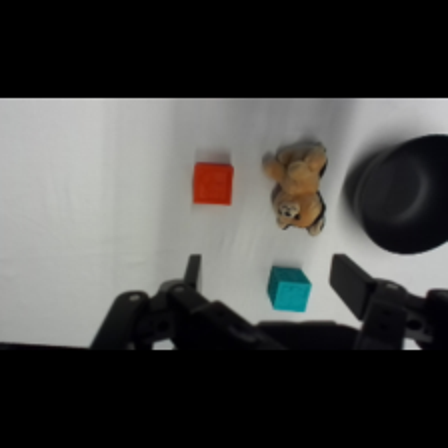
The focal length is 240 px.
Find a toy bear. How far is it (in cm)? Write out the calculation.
Location: (299, 203)
Edge pixels: (296, 149), (296, 227)
Span in pixels = 227 − 149 = 78 px
True span ≈ 11.4 cm
Distance from the camera = focal length × true span ÷ span in pixels = 240 × 11.4 ÷ 78 = 35.1 cm
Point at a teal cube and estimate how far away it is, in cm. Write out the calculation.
Location: (289, 291)
Edge pixels: (287, 311), (291, 269)
Span in pixels = √((291 − 287)² + (311 − 269)²) = 42 px
True span ≈ 7.1 cm
Distance from the camera = focal length × true span ÷ span in pixels = 240 × 7.1 ÷ 42 = 40.6 cm
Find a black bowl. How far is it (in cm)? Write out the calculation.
Location: (403, 195)
Edge pixels: (401, 147), (401, 253)
Span in pixels = 253 − 147 = 106 px
True span ≈ 16.6 cm
Distance from the camera = focal length × true span ÷ span in pixels = 240 × 16.6 ÷ 106 = 37.6 cm
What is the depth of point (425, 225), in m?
0.398
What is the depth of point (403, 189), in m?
0.401
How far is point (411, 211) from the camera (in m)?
0.411
